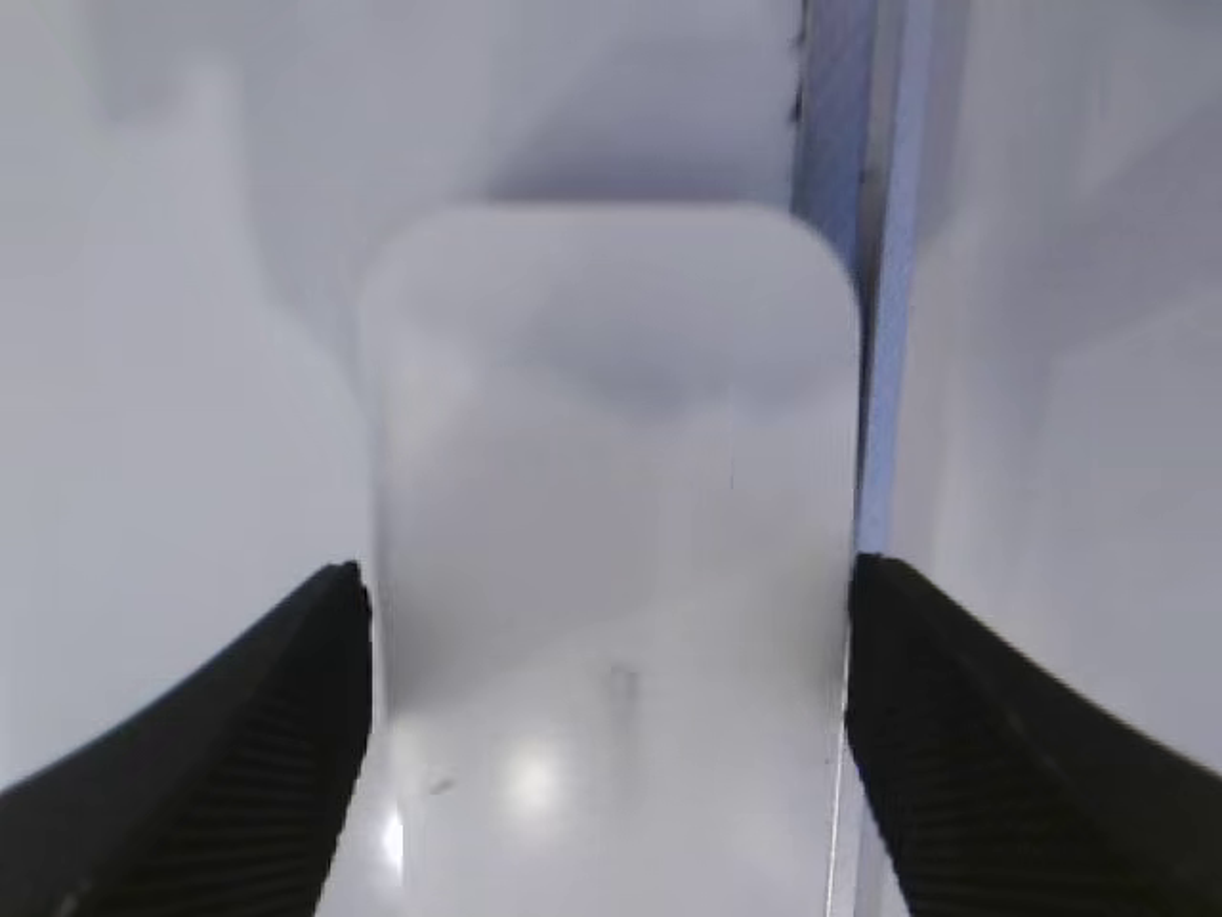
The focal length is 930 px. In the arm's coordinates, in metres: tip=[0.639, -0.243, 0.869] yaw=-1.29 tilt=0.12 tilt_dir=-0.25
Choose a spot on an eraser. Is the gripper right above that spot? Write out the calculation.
Eraser: pixel (611, 423)
Where the gripper would land: (605, 612)
Error right in the picture: about 0.001 m
Error up in the picture: about 0.025 m
Picture right, in the arm's axes = (cos(yaw), sin(yaw)) = (cos(-1.29), sin(-1.29)) = (0.277, -0.961)
Picture up, in the arm's axes = (-sin(yaw), cos(yaw)) = (0.961, 0.277)
Move = error right * picture right + error up * picture up = 0.001 * (0.277, -0.961) + 0.025 * (0.961, 0.277) = (0.024, 0.006) m
Goal = tip + move = (0.639, -0.243) + (0.024, 0.006) = (0.663, -0.237) m
Length of the move = sqrt(0.024^2 + 0.006^2) = 0.025 m
Lined up (within 0.02 m)? 0.025 >= 0.02, so no
